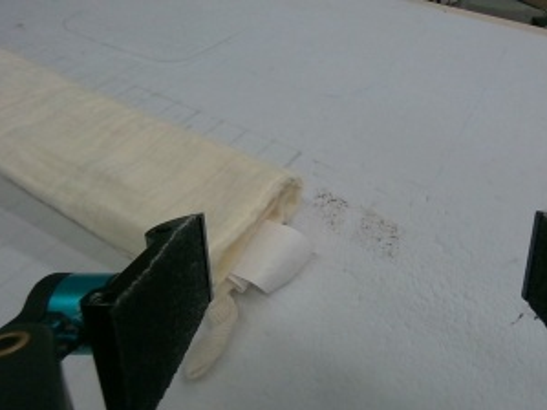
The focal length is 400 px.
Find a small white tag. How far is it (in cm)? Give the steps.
Position in the image: (271, 258)
Endpoints: (253, 286), (296, 229)
Size in the image = √((296 − 253)² + (286 − 229)²) = 71 px
True size ≈ 3.1 cm
Depth = focal length × true size / size in the image = 400 × 3.1 / 71 = 17.5 cm
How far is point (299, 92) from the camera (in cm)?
27.7
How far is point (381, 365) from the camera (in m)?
0.15
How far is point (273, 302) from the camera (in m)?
0.17
